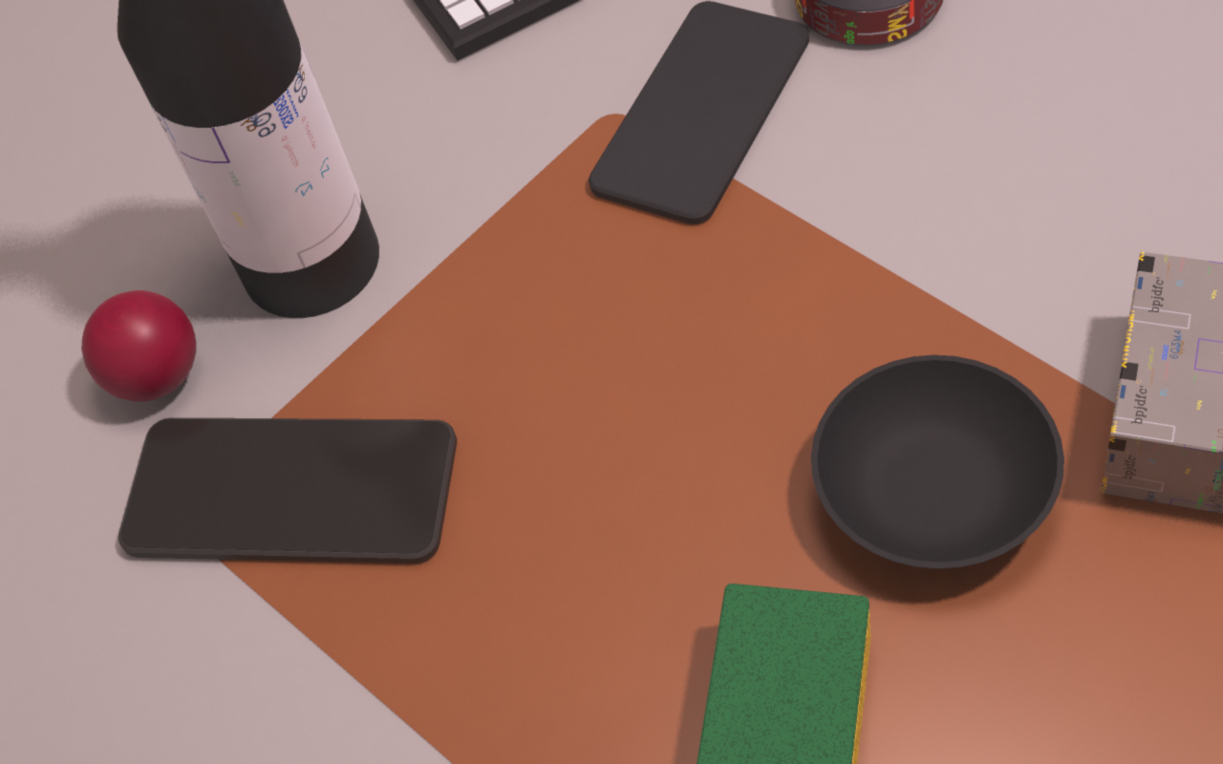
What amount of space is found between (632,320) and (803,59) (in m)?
0.196

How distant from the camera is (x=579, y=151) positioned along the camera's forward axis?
0.982 m

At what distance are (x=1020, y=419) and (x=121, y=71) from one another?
1.892 feet

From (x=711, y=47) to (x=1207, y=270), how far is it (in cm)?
31.4

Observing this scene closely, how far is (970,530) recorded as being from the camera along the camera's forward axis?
0.816 meters

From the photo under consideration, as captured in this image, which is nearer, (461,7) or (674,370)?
(674,370)

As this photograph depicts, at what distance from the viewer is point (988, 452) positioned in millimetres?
836

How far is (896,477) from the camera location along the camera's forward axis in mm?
836

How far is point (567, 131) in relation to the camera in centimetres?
99.3

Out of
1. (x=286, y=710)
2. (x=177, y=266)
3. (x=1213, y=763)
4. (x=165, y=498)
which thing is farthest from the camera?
(x=177, y=266)

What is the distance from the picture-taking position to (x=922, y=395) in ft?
2.778

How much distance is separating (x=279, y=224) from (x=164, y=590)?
187 mm

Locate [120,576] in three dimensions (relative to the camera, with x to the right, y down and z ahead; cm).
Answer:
(-23.9, 9.5, 87.1)

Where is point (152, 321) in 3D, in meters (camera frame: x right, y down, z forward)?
(-0.228, -0.030, 0.890)

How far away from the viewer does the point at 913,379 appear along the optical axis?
2.770ft

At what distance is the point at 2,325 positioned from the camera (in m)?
0.971

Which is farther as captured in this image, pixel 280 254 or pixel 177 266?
pixel 177 266
